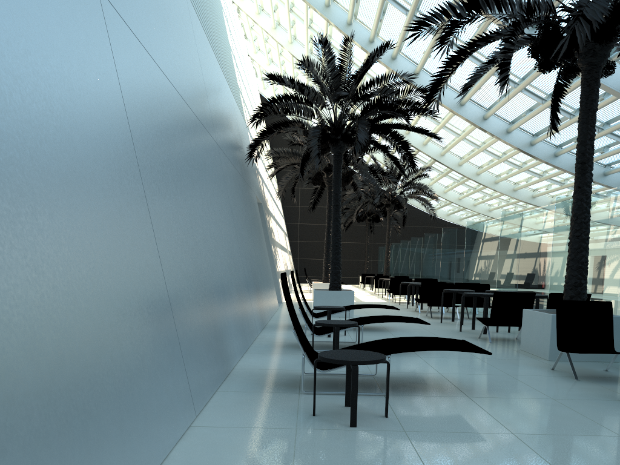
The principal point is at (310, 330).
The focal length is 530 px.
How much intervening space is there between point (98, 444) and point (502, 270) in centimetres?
1198

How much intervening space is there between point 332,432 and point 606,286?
23.6 ft

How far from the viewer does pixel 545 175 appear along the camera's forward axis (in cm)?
2186

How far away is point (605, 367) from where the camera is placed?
6936mm

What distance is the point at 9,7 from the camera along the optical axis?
2.42 m

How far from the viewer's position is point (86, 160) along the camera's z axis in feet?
9.75

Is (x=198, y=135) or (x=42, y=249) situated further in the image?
(x=198, y=135)

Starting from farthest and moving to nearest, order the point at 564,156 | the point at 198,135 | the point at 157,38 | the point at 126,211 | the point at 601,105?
the point at 564,156 > the point at 601,105 > the point at 198,135 > the point at 157,38 > the point at 126,211

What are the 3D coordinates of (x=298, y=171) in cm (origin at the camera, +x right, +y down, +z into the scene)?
(-41, -557, 1849)

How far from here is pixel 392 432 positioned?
3.95 m

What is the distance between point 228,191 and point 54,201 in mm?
6814

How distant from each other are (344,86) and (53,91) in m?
10.9

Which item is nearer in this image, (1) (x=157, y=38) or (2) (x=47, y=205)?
(2) (x=47, y=205)

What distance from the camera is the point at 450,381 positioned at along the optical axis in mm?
5836

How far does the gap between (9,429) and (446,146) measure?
25.3 metres

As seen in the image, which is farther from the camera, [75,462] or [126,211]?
[126,211]

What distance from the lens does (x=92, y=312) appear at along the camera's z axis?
8.74ft

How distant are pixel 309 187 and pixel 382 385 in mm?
33430

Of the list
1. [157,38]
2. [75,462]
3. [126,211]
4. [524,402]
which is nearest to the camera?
[75,462]

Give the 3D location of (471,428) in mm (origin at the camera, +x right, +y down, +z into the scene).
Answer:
(1256, 762, 4092)

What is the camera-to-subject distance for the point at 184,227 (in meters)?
5.13

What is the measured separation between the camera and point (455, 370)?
6.44 meters

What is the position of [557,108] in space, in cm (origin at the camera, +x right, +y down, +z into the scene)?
(427, -382, 909)
